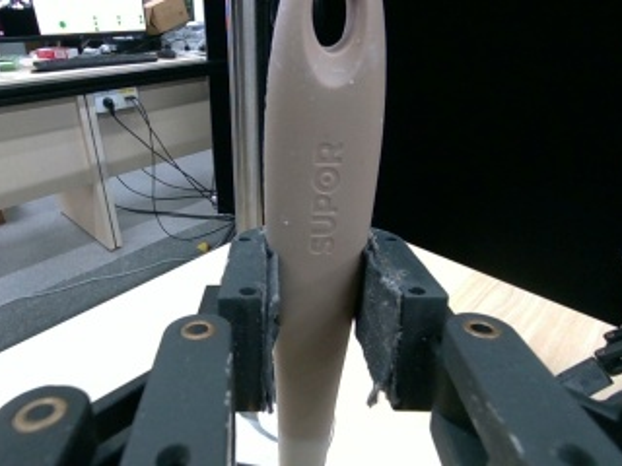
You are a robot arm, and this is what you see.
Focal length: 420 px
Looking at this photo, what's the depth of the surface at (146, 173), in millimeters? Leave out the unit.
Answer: 2023
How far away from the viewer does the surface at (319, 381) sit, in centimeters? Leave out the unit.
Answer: 11.5
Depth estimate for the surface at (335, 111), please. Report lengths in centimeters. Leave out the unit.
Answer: 8.3
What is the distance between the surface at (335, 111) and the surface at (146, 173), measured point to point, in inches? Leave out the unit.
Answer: 83.5
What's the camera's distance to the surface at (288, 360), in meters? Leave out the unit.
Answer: 0.108
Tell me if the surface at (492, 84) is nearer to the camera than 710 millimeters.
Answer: No.
